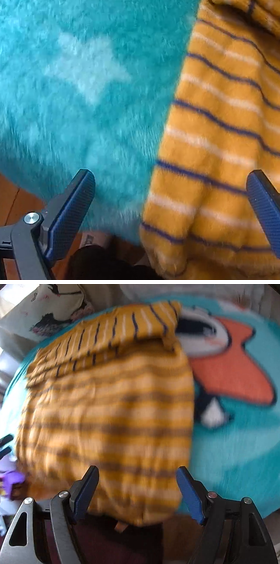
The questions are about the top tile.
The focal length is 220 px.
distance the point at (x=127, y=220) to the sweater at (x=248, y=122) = 0.107 m
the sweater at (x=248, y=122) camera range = 0.144 m
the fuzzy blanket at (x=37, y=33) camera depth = 0.137 m
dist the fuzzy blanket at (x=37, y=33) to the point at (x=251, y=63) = 0.169 m
